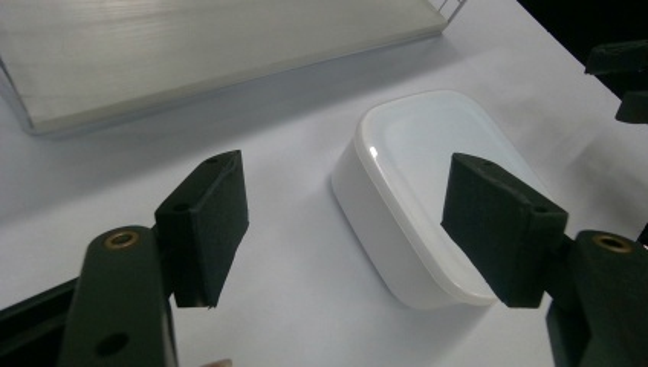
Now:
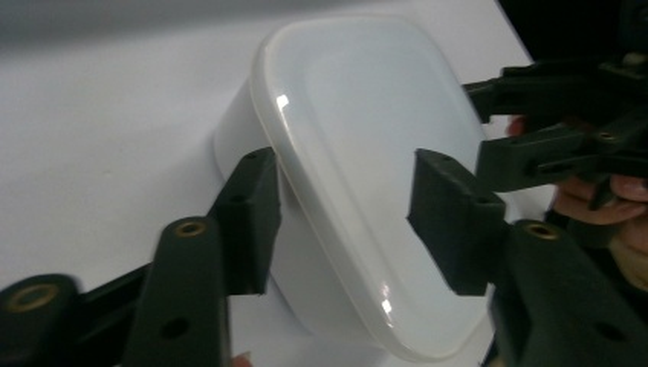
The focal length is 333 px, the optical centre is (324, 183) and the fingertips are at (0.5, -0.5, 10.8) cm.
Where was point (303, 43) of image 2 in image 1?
[384, 117]
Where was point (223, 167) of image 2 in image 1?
[340, 198]
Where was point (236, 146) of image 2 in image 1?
[346, 181]
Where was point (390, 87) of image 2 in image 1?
[443, 137]
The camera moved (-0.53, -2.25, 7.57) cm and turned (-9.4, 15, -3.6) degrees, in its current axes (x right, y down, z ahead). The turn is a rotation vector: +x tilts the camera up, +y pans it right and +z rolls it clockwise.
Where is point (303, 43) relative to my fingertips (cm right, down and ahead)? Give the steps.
In image 1: (384, 117)
Lens distortion: small
Corrected for the turn = (384, 117) rotated by (9.4, -15, 3.6) degrees = (303, 60)
Disparity in y = 60 - 43 = 17 px
Pixels from centre = 60 - 183 = -123 px
Depth = (focal length * move down - pixels from centre * move ahead) / disparity = (333 * (-2.25) - (-123) * 7.57) / 17 = (-749.25 - (-931.11)) / 17 = 181.86 / 17 = 10.7 cm
Right of the camera = (x - centre x) * depth / focal length = (303 - 324) * 10.7 / 333 = -0.7 cm
Down from the camera = (y - centre y) * depth / focal length = (43 - 183) * 10.7 / 333 = -4.5 cm
Offset = (right, down, depth) - fingertips = (-0.7, -4.5, 10.7) - (0.5, -0.5, 10.8) = (-1.2, -4.0, -0.1) cm
Between the fingers? no
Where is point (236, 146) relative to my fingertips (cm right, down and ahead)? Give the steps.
In image 1: (346, 181)
Lens distortion: small, but there's too little parallax to triangulate reliably
Depth by eye ≈ 11.6 cm
Right of the camera = (x - centre x) * depth / focal length = (236 - 324) * 11.6 / 333 = -3.1 cm
Down from the camera = (y - centre y) * depth / focal length = (146 - 183) * 11.6 / 333 = -1.3 cm
Offset = (right, down, depth) - fingertips = (-3.1, -1.3, 11.6) - (0.5, -0.5, 10.8) = (-3.6, -0.8, 0.8) cm
Between the fingers? maybe
